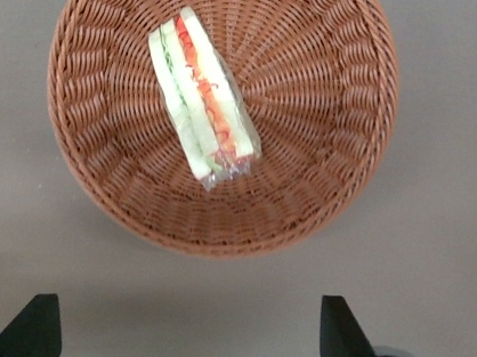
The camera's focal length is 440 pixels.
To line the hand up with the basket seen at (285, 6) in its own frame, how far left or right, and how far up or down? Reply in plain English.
Go 6.5 centimetres right and 14.8 centimetres up.
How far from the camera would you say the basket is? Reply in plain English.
Looks like 38.7 centimetres.
